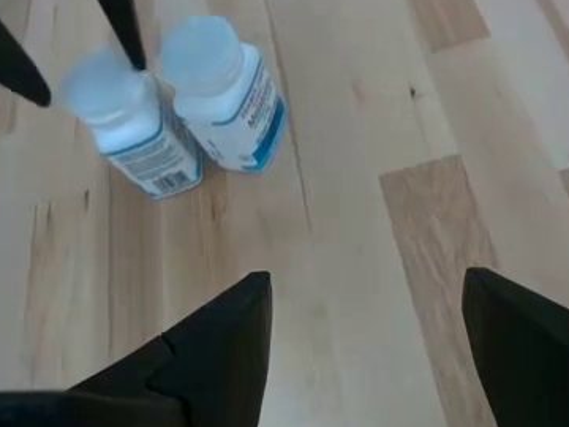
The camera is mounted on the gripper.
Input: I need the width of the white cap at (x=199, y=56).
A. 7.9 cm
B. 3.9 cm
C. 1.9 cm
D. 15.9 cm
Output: B.
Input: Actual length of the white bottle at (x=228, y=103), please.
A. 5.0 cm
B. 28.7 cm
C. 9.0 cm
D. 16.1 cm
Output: C.
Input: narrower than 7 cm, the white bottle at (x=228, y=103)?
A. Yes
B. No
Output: A.
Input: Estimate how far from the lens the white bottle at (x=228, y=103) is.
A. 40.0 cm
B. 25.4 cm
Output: B.
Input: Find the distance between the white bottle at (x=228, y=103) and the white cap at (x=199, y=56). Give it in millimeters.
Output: 26 mm.
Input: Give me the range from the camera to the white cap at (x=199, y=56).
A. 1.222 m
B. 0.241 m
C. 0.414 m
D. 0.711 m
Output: B.
